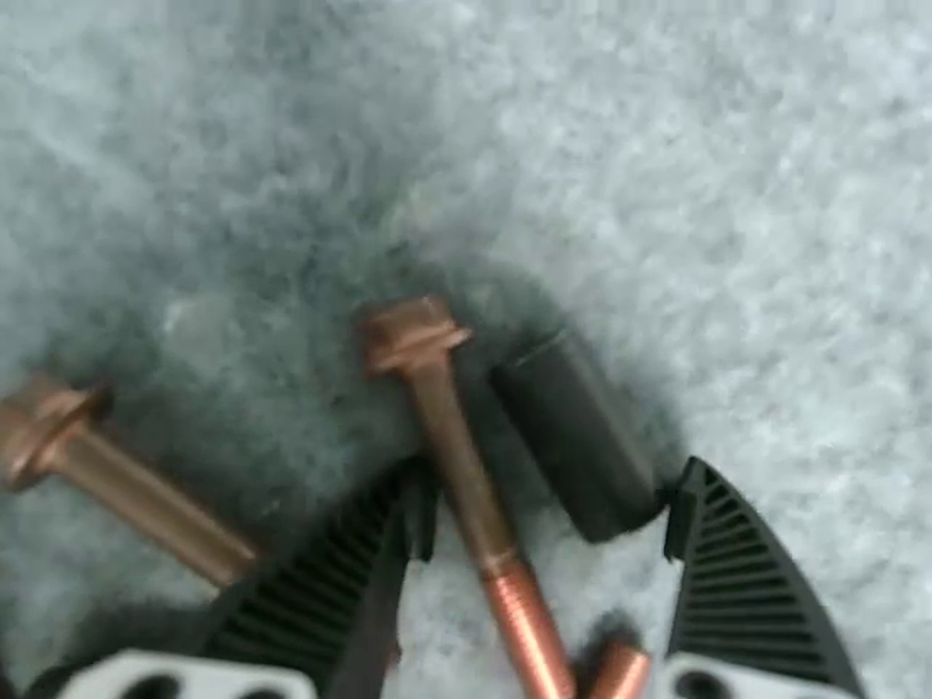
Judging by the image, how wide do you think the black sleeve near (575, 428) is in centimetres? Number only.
1.6

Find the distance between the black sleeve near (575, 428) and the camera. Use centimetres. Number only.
10.7

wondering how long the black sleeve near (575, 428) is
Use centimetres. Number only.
3.5

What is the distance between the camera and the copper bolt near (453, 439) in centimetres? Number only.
10.8

